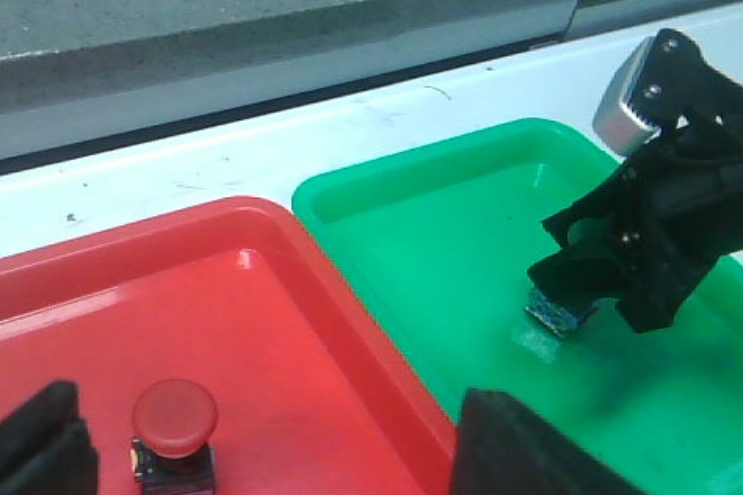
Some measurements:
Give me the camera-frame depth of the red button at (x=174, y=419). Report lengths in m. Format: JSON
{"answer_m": 0.34}
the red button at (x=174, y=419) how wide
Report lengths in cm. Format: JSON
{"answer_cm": 4}
